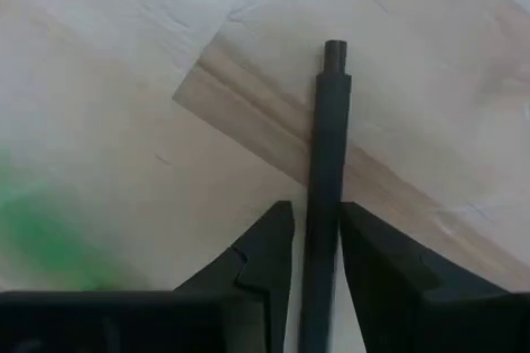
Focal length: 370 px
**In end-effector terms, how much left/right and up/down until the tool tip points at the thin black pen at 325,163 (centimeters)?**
Right 0.2cm and up 1.7cm

